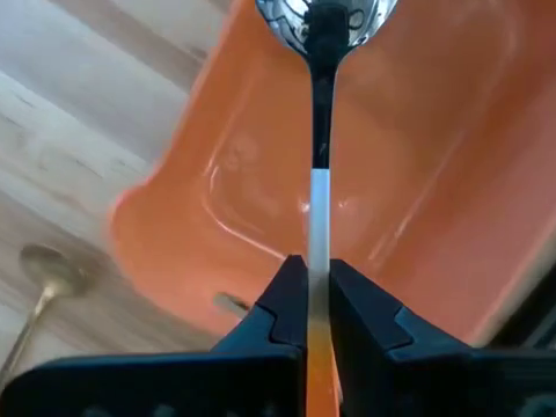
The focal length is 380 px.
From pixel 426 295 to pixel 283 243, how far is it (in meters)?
0.080

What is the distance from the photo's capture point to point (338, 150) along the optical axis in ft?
0.653

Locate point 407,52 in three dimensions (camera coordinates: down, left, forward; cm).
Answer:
(-8.0, -6.6, 18.9)

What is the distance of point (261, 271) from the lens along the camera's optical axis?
0.213 metres

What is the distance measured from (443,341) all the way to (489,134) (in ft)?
0.497

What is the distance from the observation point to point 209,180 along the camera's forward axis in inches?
8.03

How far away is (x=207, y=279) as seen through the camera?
20.6cm

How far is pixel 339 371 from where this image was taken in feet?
0.272

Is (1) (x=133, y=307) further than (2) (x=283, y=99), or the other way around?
(1) (x=133, y=307)

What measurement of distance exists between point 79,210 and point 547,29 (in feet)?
0.822

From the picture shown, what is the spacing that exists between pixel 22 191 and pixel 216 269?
11.4cm

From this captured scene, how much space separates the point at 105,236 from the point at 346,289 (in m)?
0.173

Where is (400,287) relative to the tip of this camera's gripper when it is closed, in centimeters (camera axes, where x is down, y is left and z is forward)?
(2.1, -4.7, 7.8)

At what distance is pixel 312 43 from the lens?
0.090 metres

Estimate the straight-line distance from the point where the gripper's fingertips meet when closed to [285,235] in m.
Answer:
0.102

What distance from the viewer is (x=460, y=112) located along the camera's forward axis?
0.194 metres

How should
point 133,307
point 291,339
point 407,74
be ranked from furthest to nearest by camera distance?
point 133,307 > point 407,74 > point 291,339

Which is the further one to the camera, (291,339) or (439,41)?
(439,41)

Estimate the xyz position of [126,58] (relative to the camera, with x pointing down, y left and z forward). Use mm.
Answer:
(-77, 77, 194)

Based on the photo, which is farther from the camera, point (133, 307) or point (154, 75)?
point (133, 307)

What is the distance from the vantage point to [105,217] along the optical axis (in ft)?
0.693

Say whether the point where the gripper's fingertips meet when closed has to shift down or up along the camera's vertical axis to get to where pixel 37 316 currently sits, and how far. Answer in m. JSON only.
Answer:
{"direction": "down", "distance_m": 0.045}

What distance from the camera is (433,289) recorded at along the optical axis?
0.166 metres

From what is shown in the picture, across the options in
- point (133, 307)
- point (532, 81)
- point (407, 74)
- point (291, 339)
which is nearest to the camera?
point (291, 339)

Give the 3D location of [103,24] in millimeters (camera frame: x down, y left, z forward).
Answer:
(-93, 88, 190)

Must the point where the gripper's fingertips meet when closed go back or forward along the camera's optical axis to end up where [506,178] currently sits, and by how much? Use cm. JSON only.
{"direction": "forward", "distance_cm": 4.7}

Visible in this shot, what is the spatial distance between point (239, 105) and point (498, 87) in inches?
5.26
